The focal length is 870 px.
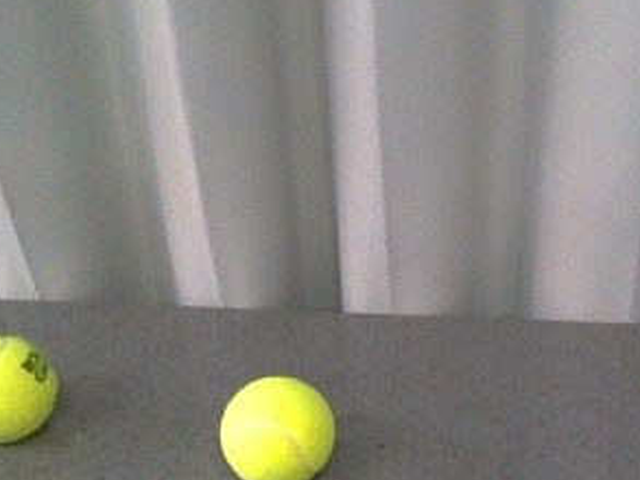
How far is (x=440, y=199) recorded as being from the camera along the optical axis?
675mm

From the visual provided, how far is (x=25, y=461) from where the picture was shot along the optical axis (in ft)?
1.86

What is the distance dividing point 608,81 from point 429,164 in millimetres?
144

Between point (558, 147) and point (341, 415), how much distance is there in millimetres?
254

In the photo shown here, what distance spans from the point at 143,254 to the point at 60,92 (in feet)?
0.48

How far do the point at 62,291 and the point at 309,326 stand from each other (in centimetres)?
21.8

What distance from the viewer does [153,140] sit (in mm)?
698

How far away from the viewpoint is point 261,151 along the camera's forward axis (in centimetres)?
69.4

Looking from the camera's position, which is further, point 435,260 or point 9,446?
point 435,260

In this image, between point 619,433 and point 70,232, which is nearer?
point 619,433

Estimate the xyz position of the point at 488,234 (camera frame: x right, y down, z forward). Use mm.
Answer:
(136, -4, 698)

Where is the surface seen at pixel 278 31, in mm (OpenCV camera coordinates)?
(-28, -150, 662)

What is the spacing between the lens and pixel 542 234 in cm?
67.7

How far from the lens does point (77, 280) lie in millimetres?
774

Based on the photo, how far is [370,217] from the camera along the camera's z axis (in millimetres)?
684

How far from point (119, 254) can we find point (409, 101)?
29.6cm

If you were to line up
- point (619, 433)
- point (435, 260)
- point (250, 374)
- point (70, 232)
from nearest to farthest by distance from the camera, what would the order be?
1. point (619, 433)
2. point (250, 374)
3. point (435, 260)
4. point (70, 232)

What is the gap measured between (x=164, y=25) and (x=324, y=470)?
12.72 inches

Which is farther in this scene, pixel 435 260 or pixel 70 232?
pixel 70 232

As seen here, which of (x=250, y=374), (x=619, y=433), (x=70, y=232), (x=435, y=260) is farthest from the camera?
(x=70, y=232)

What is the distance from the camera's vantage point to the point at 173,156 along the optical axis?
2.271ft

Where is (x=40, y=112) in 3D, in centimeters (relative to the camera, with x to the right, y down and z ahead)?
(-20.7, -9.4, 70.8)

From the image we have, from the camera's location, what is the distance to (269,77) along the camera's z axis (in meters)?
0.67
